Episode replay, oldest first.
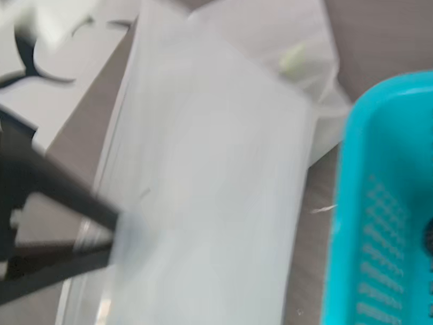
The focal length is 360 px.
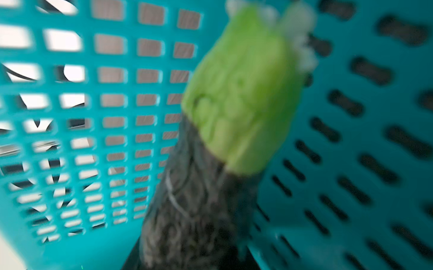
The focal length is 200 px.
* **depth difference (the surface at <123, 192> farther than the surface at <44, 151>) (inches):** 1.5
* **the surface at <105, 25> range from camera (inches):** 2.3
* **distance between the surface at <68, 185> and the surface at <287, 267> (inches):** 4.2
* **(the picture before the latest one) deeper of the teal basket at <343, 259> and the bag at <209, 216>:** bag
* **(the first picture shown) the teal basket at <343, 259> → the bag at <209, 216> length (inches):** 3.2
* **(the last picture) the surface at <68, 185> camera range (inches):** 3.6
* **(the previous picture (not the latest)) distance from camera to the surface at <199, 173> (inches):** 8.5
